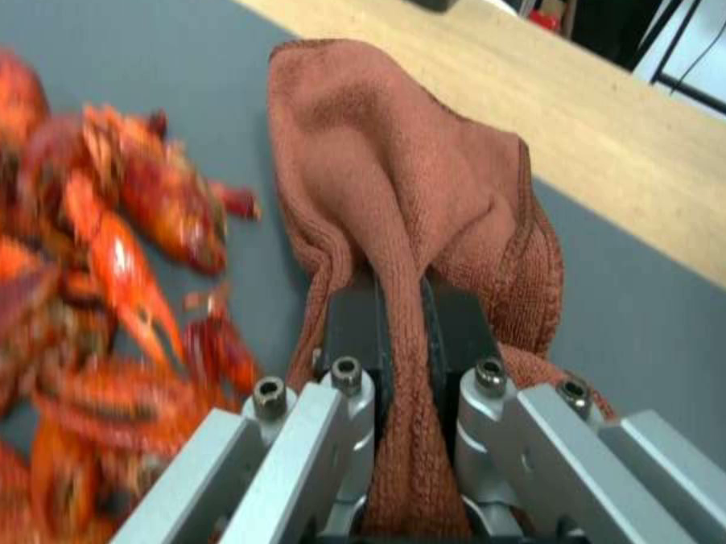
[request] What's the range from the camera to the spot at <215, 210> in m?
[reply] around 0.158 metres
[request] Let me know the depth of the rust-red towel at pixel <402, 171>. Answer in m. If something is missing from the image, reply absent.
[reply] around 0.133 metres
